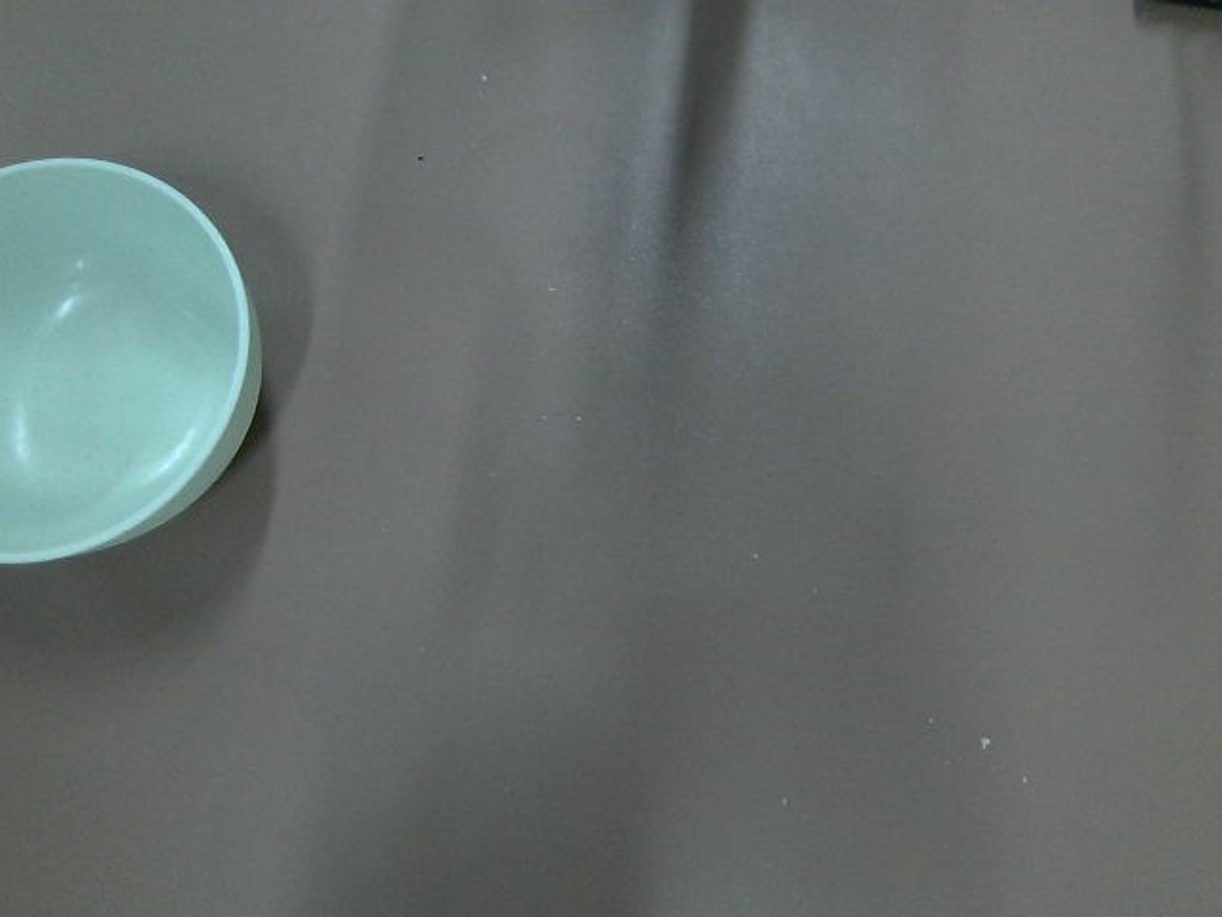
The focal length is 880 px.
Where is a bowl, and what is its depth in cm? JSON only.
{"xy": [128, 329], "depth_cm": 33.3}
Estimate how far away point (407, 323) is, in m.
0.34
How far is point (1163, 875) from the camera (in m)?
0.30
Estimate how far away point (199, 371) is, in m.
0.33
